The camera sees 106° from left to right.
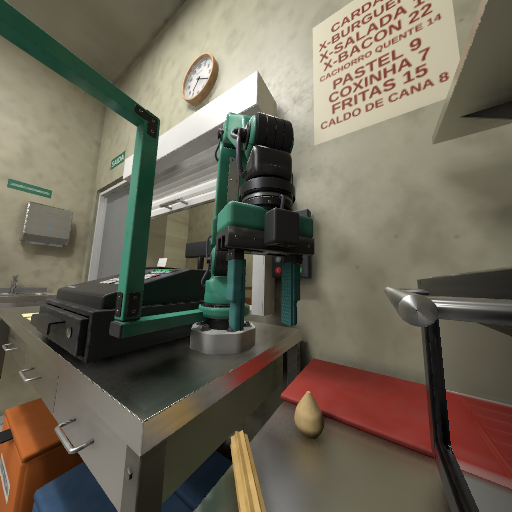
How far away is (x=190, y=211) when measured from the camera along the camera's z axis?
3.723 m

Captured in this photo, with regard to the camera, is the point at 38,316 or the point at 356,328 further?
the point at 356,328

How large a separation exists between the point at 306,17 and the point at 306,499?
59.48 inches

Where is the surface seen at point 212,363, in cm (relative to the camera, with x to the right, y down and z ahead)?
(-8.8, 21.7, 38.5)

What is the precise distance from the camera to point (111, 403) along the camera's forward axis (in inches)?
10.52

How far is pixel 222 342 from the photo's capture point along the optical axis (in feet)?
1.427

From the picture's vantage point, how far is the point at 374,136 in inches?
25.59

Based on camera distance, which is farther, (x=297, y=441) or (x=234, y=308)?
(x=297, y=441)

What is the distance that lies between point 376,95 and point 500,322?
2.922 ft

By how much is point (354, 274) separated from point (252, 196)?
549mm

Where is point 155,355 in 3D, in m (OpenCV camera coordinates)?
(-0.220, 0.218, 0.418)

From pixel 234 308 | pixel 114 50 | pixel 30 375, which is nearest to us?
pixel 234 308

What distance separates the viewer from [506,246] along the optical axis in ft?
1.516

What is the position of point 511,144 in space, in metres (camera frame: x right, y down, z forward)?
(0.640, -0.279, 0.478)

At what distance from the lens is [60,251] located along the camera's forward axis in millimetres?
1867

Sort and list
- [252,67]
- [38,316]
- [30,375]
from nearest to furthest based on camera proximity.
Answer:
[38,316] → [30,375] → [252,67]

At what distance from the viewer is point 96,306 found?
407mm

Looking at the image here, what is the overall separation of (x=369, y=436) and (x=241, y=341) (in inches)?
10.83

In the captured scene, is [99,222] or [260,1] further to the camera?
[99,222]

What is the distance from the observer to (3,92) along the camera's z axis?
162.3 centimetres

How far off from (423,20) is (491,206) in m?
0.647

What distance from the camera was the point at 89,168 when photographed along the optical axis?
2090 millimetres

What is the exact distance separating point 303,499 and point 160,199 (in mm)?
1355
